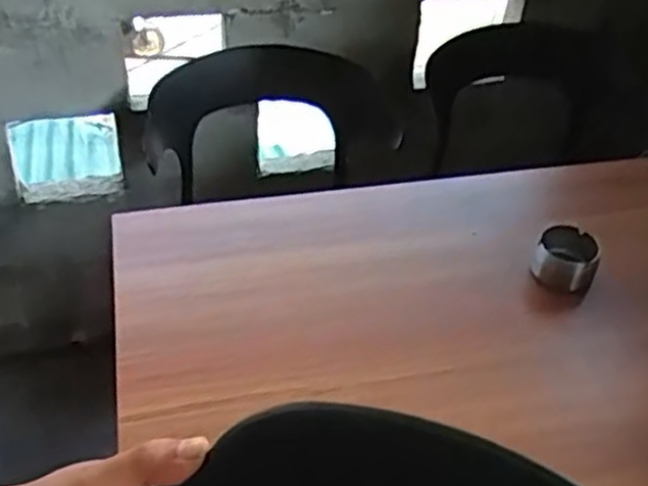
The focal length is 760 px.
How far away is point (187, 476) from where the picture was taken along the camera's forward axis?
338 millimetres

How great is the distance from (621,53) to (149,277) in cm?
131.0

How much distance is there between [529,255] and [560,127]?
2.938ft

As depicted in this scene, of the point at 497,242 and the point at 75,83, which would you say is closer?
the point at 497,242

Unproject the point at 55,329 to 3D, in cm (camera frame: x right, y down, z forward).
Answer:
(-66.8, 21.5, 190.0)

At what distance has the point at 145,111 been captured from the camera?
1617mm

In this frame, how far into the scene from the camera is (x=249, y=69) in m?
1.569

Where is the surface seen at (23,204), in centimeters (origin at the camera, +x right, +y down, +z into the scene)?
(-65.9, -8.4, 167.5)

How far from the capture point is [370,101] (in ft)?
5.762

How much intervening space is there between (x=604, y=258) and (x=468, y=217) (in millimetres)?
195

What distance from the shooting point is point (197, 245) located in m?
1.064

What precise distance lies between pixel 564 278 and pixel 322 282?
327 millimetres

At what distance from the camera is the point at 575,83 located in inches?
72.09

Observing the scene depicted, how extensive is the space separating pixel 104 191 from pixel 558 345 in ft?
3.602

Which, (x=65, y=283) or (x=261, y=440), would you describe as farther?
(x=65, y=283)

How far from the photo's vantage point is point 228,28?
1.569m

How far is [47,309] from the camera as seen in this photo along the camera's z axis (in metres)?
1.856

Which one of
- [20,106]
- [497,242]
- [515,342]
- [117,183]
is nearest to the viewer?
[515,342]

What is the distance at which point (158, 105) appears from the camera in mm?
1551

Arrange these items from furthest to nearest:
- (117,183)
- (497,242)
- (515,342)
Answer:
(117,183) → (497,242) → (515,342)

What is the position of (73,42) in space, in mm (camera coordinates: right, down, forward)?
(-485, -389, 1481)

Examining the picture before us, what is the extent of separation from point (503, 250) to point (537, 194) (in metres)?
0.144

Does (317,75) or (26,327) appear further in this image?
(26,327)
